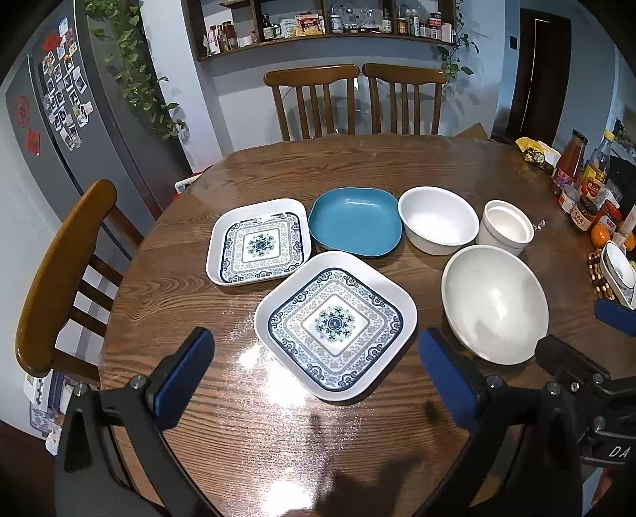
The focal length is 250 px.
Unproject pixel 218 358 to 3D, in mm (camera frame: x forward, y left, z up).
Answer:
(246, 116, -112)

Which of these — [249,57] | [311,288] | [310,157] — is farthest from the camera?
[249,57]

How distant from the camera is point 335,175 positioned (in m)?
0.445

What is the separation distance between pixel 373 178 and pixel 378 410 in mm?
381

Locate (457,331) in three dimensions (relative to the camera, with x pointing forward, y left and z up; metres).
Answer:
(0.185, -0.123, -0.063)

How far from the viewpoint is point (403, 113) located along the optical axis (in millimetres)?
1032

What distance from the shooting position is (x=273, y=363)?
0.240 m

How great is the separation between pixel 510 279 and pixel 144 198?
1.298 meters

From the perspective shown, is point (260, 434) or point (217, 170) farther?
point (217, 170)

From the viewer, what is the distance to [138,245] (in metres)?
0.468

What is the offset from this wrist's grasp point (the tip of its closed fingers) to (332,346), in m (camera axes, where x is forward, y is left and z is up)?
(0.115, -0.014, -0.056)

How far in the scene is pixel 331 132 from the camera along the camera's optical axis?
111.3 centimetres

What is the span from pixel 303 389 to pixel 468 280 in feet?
0.720

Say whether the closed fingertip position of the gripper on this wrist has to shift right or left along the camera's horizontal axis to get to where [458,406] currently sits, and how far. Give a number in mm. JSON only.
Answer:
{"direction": "right", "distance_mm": 51}

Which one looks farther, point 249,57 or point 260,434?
point 249,57

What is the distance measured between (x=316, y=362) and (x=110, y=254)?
1612 millimetres

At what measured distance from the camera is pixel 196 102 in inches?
37.14

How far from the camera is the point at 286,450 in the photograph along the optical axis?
179mm

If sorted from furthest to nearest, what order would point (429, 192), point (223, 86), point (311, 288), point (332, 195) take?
point (223, 86) → point (332, 195) → point (429, 192) → point (311, 288)

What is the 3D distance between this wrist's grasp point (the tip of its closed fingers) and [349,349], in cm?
12.9

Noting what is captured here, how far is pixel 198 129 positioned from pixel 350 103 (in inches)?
31.79

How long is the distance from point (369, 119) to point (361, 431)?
4.576ft

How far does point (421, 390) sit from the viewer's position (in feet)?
0.671

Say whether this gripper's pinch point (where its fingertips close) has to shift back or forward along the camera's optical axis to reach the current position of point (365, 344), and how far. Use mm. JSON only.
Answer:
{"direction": "forward", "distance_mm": 111}

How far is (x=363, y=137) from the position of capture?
21.72 inches

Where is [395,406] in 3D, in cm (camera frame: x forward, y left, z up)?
(19.9, -7.4, -14.3)

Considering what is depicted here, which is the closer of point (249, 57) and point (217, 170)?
point (217, 170)
